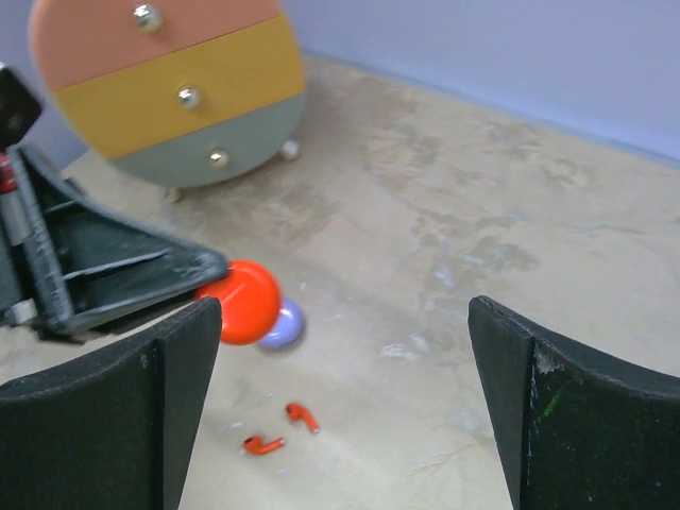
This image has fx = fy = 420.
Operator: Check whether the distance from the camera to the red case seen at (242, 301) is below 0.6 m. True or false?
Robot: true
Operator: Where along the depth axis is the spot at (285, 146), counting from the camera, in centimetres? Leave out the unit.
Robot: 50.6
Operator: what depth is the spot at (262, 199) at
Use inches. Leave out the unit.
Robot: 19.5
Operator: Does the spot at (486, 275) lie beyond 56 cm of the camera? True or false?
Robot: false
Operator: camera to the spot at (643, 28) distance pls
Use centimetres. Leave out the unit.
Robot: 39.2
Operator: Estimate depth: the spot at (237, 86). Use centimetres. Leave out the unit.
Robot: 40.7
